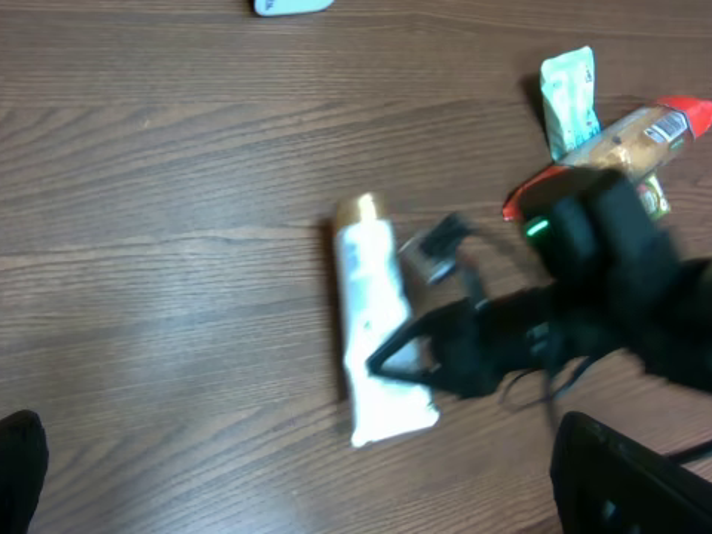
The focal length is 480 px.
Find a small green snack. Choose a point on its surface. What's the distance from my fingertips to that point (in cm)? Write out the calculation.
Where the fingertips would meet: pixel (286, 439), depth ≈ 9.5 cm
Small green snack: pixel (567, 71), depth ≈ 55.1 cm
Ahead = object depth - fingertip depth = 55.1 - 9.5 = 45.6 cm
Right of the fingertips ≈ 32.0 cm
Down from the fingertips ≈ -26.1 cm
Distance = √(ahead² + right² + down²) = √(45.6² + 32.0² + (-26.1)²) = 61.5 cm
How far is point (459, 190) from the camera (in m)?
0.526
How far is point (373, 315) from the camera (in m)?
0.425
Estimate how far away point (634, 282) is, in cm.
28.2
